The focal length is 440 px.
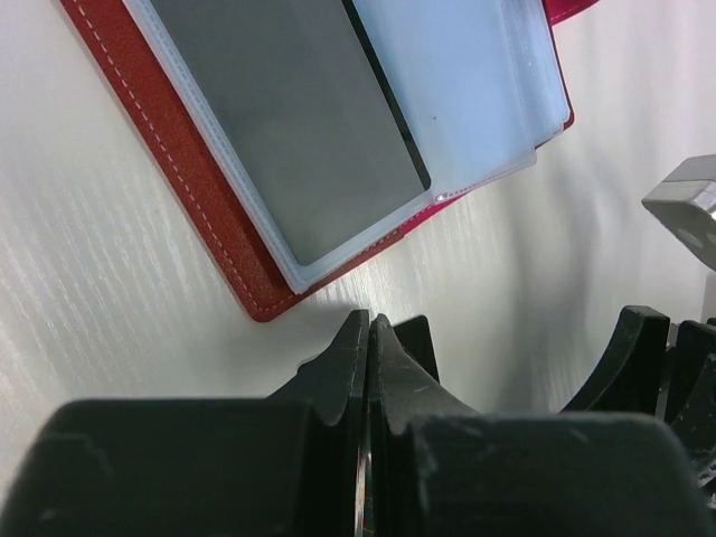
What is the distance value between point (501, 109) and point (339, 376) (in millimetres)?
119

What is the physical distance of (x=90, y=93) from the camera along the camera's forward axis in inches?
4.25

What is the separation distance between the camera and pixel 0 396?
4.20 inches

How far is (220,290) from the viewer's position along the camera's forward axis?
12.9cm

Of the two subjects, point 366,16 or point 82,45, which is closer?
point 82,45

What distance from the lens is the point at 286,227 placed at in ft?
0.410

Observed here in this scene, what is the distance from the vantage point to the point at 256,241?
0.414 feet

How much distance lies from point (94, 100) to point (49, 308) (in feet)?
0.176

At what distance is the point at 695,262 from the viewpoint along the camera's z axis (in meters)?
0.255

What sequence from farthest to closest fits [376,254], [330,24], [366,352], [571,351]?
[571,351]
[376,254]
[330,24]
[366,352]

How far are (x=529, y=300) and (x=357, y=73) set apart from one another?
0.394 ft

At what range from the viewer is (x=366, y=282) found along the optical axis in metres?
0.151

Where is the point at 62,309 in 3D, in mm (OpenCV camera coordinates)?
(-77, 10, 110)

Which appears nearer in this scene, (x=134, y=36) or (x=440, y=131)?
(x=134, y=36)

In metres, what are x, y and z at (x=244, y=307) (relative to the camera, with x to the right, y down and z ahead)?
(-0.036, 0.011, 0.131)

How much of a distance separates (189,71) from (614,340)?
7.32 inches

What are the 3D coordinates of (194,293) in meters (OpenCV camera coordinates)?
(-0.049, 0.007, 0.125)

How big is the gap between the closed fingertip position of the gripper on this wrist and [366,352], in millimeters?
43

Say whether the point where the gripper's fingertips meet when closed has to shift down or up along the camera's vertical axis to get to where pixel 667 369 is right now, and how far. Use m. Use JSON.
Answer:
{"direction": "down", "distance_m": 0.021}

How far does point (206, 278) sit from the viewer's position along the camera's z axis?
12.6 cm

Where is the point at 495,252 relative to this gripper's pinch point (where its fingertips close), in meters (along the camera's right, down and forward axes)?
(0.053, -0.026, 0.029)

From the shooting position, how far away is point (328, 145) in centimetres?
12.9

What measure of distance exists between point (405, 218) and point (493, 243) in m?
0.053

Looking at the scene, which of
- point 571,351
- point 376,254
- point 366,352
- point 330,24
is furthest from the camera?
point 571,351

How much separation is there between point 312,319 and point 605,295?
156 millimetres

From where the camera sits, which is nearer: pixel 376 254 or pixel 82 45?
pixel 82 45

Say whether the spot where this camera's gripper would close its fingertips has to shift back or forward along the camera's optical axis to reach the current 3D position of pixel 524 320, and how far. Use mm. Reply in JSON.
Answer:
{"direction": "forward", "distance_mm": 42}
